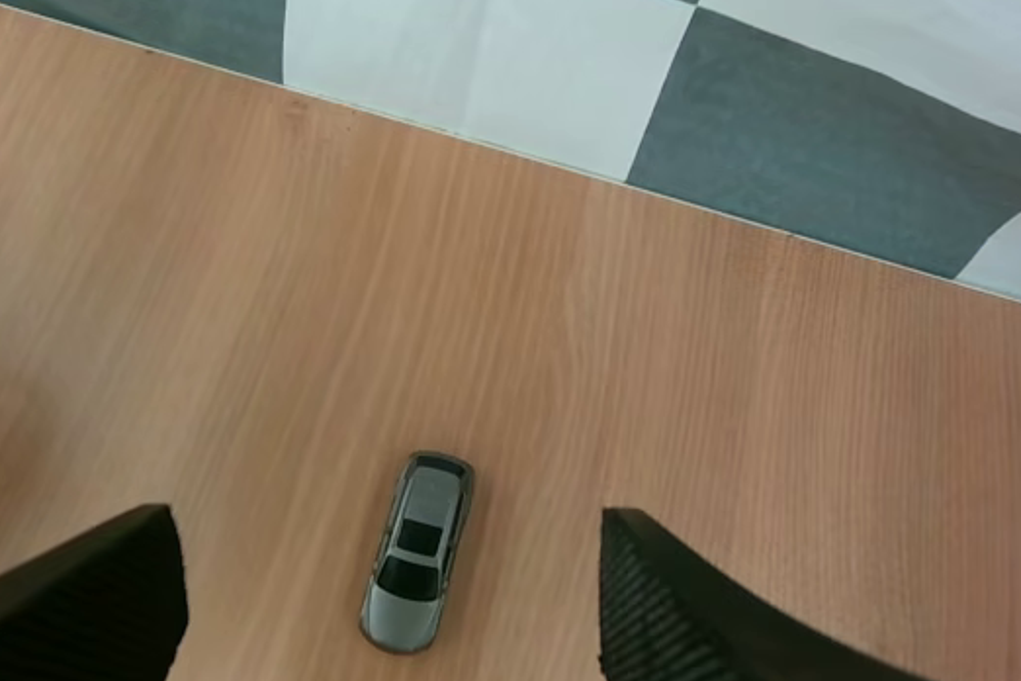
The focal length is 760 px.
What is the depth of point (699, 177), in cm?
33.1
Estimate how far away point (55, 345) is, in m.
0.28
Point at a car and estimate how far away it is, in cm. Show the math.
Pixel: (417, 552)
Endpoints: (390, 651), (444, 455)
Size in pixels = sqrt((444 - 390)^2 + (651 - 455)^2) = 203 px
True size: about 6.6 cm
Distance = focal length * true size / size in pixels = 760 * 6.6 / 203 = 24.7 cm
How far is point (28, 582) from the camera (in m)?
0.08
